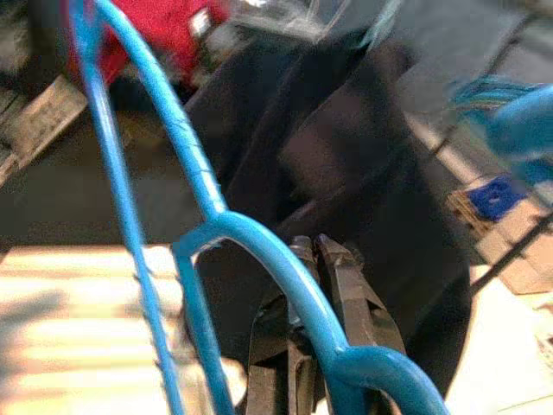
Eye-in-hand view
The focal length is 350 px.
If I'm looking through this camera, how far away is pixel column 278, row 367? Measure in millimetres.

About 68 millimetres

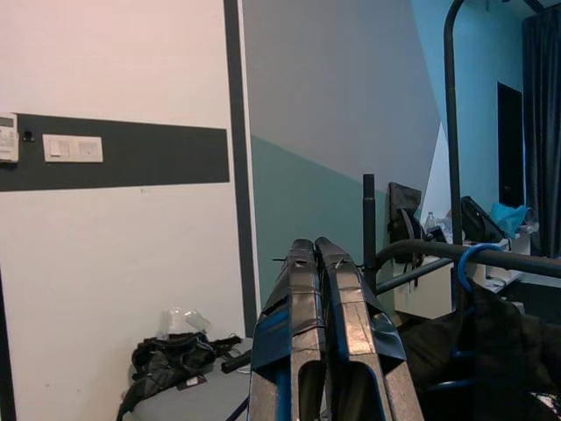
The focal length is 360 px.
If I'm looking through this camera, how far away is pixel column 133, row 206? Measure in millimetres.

About 1084 millimetres

